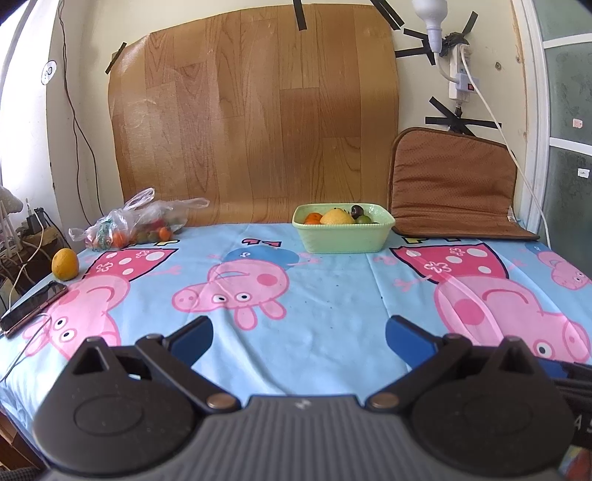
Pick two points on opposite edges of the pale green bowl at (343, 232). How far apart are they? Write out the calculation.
True size: about 14.9 cm
Edges: (296, 228), (391, 227)
Apparent size = sqrt((391 - 296)^2 + (228 - 227)^2) = 95 px
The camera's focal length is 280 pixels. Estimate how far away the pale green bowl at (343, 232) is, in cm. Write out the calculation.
Distance from the camera = focal length * true size / apparent size = 280 * 14.9 / 95 = 43.9 cm
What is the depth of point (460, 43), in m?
0.412
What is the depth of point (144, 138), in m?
0.598
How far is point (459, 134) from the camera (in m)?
0.541
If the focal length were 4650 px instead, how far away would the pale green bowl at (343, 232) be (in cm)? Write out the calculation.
Distance from the camera = focal length * true size / apparent size = 4650 * 14.9 / 95 = 729.3 cm
